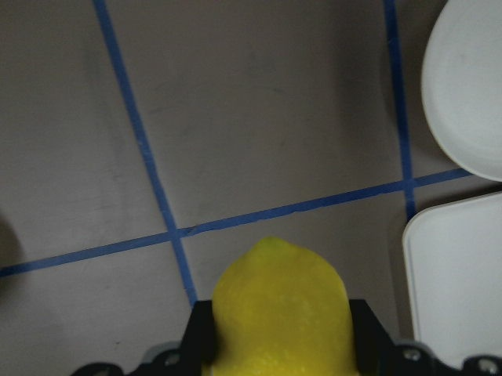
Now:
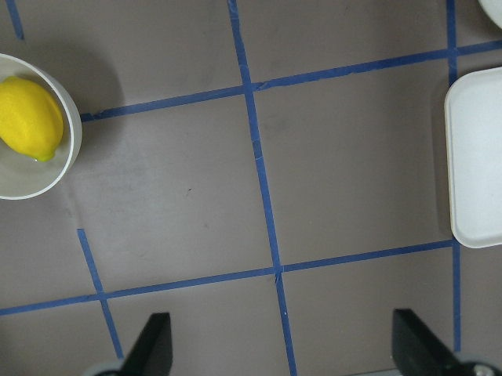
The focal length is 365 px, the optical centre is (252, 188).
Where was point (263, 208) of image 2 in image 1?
hidden
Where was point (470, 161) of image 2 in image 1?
[433, 293]
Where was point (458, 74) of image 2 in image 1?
[417, 208]
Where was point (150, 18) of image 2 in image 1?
[45, 166]
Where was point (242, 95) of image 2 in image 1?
[168, 243]
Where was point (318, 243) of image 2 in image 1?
out of view
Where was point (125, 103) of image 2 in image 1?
[27, 258]
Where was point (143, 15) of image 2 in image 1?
[36, 163]
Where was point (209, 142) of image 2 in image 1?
[133, 294]
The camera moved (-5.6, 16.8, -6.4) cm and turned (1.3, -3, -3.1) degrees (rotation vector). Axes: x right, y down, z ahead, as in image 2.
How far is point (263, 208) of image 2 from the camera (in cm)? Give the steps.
Match in image 1: hidden, so can't triangulate
Depth by eye ≈ 47.0 cm
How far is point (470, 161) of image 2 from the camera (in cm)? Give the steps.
Match in image 1: (433, 293)
Lens distortion: small
Corrected for the turn = (433, 293) rotated by (-1.3, 3, 3.1) degrees = (452, 316)
Disparity in y = 316 − 161 = 155 px
Pixels from centre = 316 − 188 = 128 px
Depth = (focal length × move down − pixels from centre × move ahead) / disparity = (365 × 16.8 − 128 × (-6.4)) / 155 = (6132 − (-819.2)) / 155 = 6951.2 / 155 = 44.8 cm
